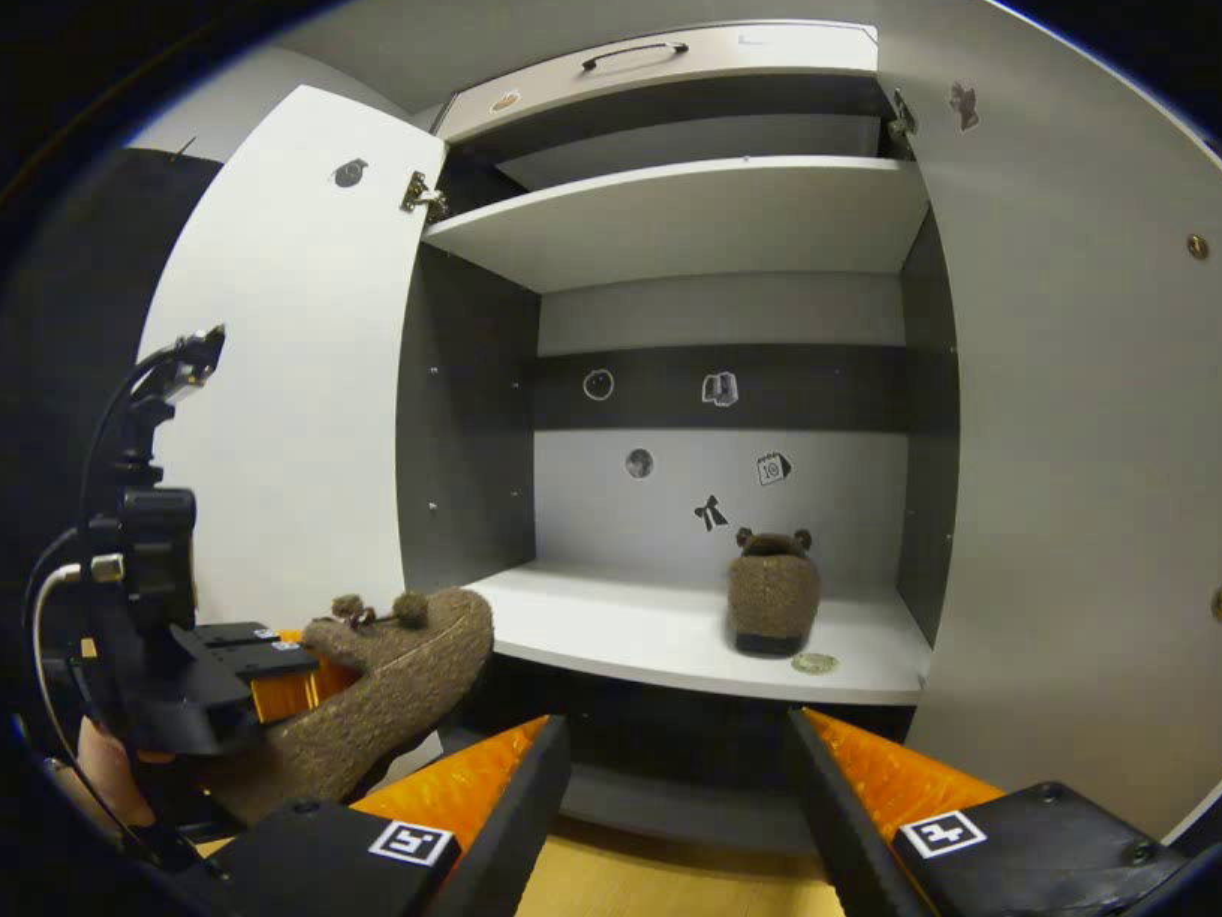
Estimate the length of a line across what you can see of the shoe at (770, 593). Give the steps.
Real span: about 7.5 cm
Edges: (727, 593), (819, 593)
Apparent span = 819 - 727 = 92 px
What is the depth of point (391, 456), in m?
0.397
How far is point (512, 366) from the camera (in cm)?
58.6
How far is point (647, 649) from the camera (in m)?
0.386
